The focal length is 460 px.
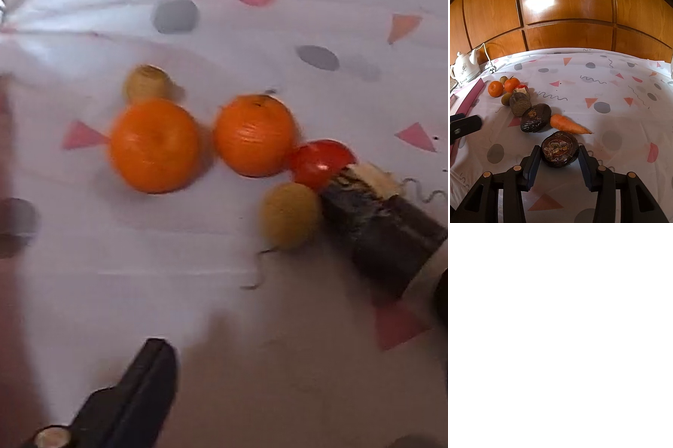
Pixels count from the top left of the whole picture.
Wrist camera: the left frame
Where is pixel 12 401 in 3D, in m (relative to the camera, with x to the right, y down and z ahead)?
(-0.075, 0.059, 0.140)

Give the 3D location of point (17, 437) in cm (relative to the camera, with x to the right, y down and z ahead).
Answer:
(-7.2, 7.0, 13.2)

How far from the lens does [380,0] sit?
352mm

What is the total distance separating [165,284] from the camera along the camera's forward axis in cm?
17.6

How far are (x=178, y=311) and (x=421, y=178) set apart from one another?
0.146 meters

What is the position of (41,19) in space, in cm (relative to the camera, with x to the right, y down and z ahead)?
(-13.8, -14.5, 29.6)

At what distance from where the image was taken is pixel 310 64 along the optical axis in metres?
0.281

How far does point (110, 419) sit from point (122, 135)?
0.130 m

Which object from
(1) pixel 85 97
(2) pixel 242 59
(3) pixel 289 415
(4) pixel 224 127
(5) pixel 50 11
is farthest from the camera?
(5) pixel 50 11

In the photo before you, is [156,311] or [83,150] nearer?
[156,311]

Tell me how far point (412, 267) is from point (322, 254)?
4.3 cm

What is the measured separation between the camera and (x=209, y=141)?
231 millimetres

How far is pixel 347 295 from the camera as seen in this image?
178 mm

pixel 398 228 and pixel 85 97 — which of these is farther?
pixel 85 97

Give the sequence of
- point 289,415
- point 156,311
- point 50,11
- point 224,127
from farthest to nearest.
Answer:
point 50,11 > point 224,127 > point 156,311 > point 289,415

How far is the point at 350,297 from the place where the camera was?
0.178 meters

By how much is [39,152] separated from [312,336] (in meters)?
0.154

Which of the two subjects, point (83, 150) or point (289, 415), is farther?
point (83, 150)

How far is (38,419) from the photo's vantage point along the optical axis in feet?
0.450

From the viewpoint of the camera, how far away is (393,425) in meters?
0.143

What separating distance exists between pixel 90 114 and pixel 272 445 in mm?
185

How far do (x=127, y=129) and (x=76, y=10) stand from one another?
0.593 feet

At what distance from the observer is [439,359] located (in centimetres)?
16.0
